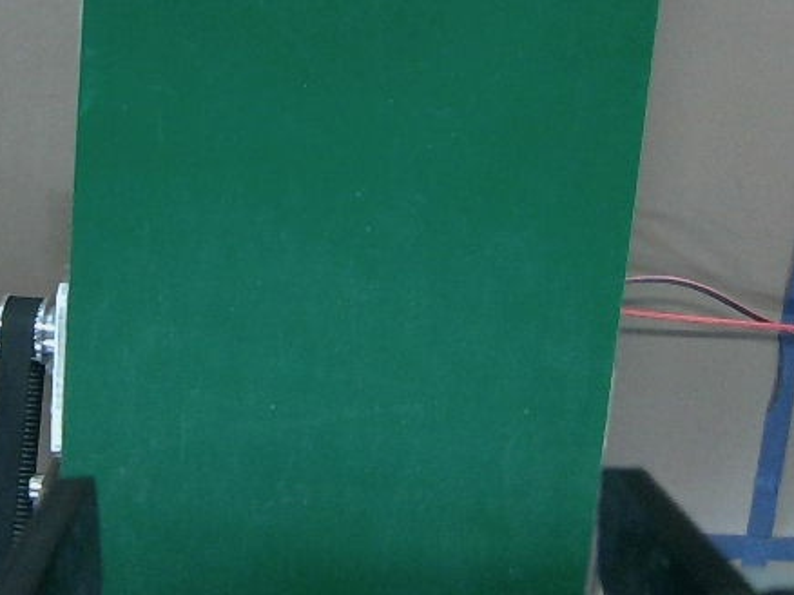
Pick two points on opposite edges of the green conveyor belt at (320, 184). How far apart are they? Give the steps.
Actual size: about 14.5 cm
Edge pixels: (77, 173), (631, 200)
Size in the image = sqrt((631 - 77)^2 + (200 - 173)^2) = 555 px
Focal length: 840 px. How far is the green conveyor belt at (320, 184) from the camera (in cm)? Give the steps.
Distance = focal length * actual size / size in the image = 840 * 14.5 / 555 = 21.9 cm
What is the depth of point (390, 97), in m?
0.219
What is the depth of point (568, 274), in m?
0.226
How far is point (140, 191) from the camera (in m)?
0.220
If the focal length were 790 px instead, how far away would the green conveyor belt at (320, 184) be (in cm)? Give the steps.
Distance = focal length * actual size / size in the image = 790 * 14.5 / 555 = 20.6 cm
